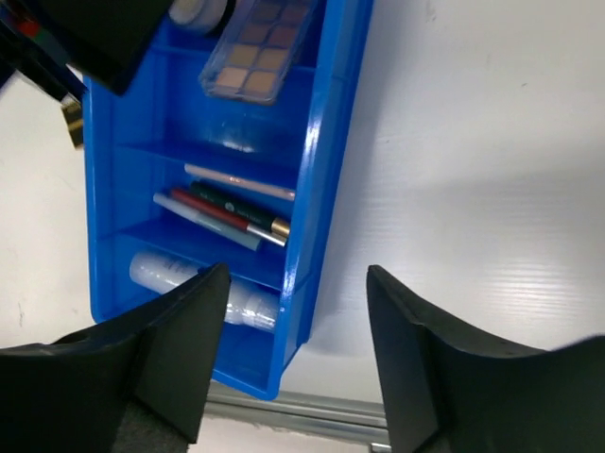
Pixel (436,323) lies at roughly 8.6 cm from the camera.
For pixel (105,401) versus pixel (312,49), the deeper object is pixel (312,49).
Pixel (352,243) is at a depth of 32.7 cm.
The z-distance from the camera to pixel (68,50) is 16.9 cm.
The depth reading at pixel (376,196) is 30.8 cm.
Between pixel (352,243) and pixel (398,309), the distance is 23.2 cm.
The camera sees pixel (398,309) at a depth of 9.5 cm.
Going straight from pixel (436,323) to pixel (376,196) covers 22.8 cm.
